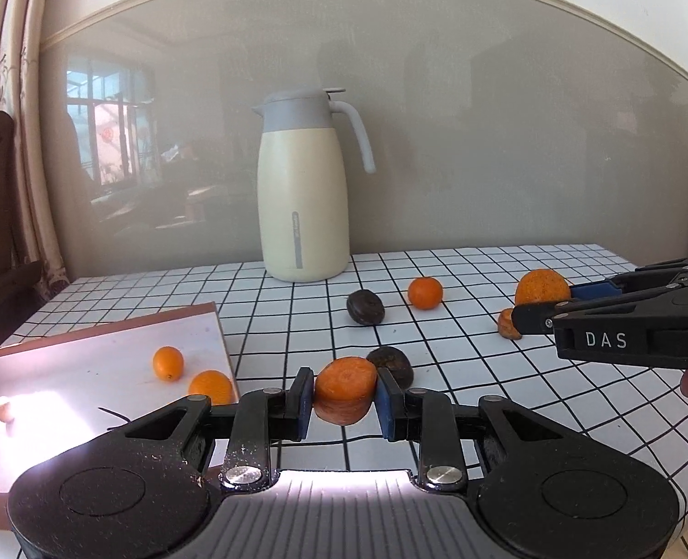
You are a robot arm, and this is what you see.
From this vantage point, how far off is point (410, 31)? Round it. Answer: The depth is 48 cm.
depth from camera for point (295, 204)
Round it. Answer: That's 44 cm.
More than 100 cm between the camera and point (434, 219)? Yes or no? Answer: No.
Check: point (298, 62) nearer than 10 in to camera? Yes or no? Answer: No.
